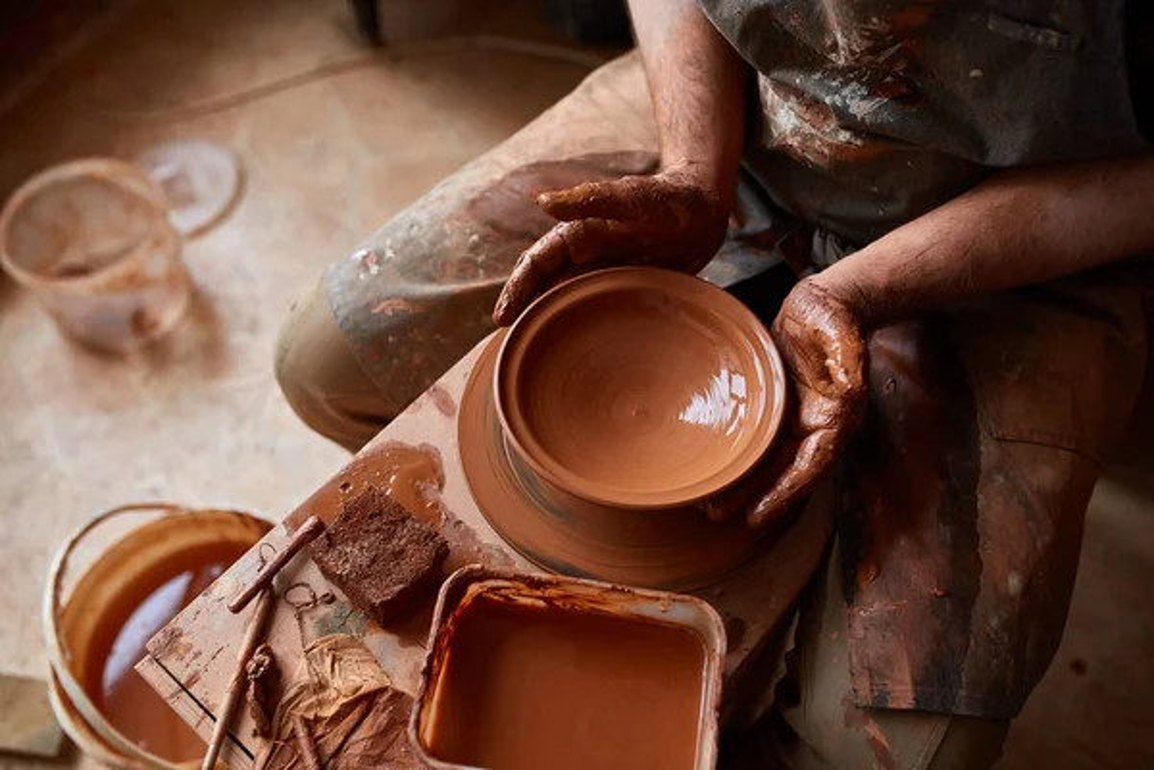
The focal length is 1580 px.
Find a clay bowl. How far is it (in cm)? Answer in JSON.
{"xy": [637, 387], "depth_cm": 113.2}
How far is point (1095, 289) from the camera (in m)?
1.174
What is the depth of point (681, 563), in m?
1.081
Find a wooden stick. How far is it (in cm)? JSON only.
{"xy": [277, 563], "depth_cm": 106.9}
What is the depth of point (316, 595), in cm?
107.6
